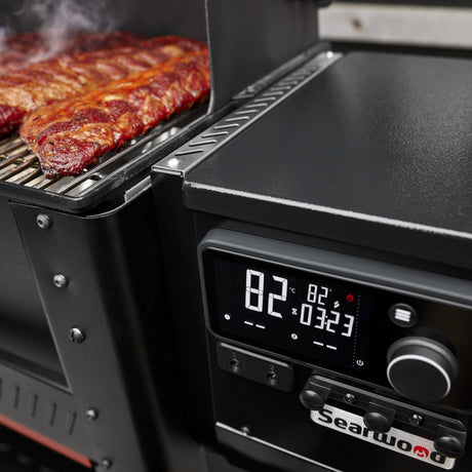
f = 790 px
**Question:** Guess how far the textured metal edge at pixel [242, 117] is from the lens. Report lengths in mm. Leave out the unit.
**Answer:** 673

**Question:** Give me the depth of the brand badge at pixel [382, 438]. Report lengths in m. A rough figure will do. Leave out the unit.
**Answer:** 0.59

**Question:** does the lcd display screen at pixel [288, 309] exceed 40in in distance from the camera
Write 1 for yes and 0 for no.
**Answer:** 0

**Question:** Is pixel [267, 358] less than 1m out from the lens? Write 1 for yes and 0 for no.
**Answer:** 1

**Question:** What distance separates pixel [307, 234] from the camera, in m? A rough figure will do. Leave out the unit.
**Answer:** 0.55

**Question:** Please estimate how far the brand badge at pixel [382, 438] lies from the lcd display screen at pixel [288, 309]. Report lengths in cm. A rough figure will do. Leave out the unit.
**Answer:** 12

